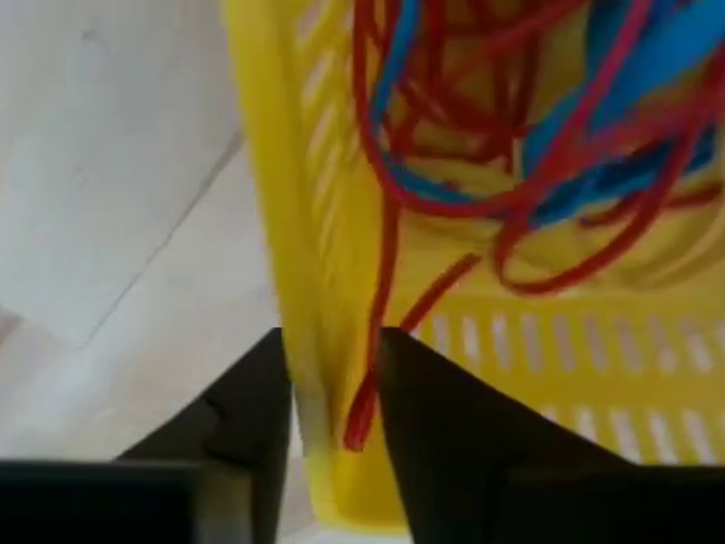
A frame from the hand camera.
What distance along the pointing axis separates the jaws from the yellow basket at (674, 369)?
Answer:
Moving straight along its axis, the tool tip reaches the level of the yellow basket after 10 millimeters.
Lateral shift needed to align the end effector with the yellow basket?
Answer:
Laterally, the yellow basket lies away from the gripper tips by 77 millimeters right.
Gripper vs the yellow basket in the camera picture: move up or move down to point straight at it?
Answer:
Aiming the end effector at the yellow basket requires, in the camera image, a move down.
